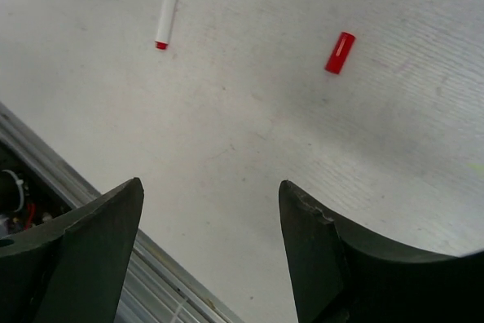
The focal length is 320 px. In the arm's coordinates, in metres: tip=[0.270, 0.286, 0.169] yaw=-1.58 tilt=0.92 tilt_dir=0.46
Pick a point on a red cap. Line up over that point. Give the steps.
Red cap: pixel (340, 52)
Spot straight below the gripper: (303, 156)
Gap right in the image: about 0.029 m
Gap up in the image: about 0.084 m
Image right, in the arm's axes = (cos(yaw), sin(yaw)) = (cos(-1.58), sin(-1.58)) = (-0.009, -1.000)
Image up, in the arm's axes = (-sin(yaw), cos(yaw)) = (1.000, -0.009)
Move = gap right * image right + gap up * image up = 0.029 * (-0.009, -1.000) + 0.084 * (1.000, -0.009) = (0.084, -0.030) m
Target = tip + move = (0.270, 0.286) + (0.084, -0.030) = (0.354, 0.256) m
Length of the move = sqrt(0.084^2 + (-0.030)^2) = 0.089 m
Lined up before the move (within 0.02 m)? 0.089 >= 0.02, so no
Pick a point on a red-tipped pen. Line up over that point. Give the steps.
Red-tipped pen: pixel (168, 4)
Spot straight below the gripper: (303, 156)
Gap right in the image: about -0.139 m
Gap up in the image: about 0.147 m
Image right, in the arm's axes = (cos(yaw), sin(yaw)) = (cos(-1.58), sin(-1.58)) = (-0.009, -1.000)
Image up, in the arm's axes = (-sin(yaw), cos(yaw)) = (1.000, -0.009)
Move = gap right * image right + gap up * image up = -0.139 * (-0.009, -1.000) + 0.147 * (1.000, -0.009) = (0.148, 0.138) m
Target = tip + move = (0.270, 0.286) + (0.148, 0.138) = (0.418, 0.424) m
Length of the move = sqrt(0.148^2 + 0.138^2) = 0.202 m
Lined up before the move (within 0.02 m)? 0.202 >= 0.02, so no
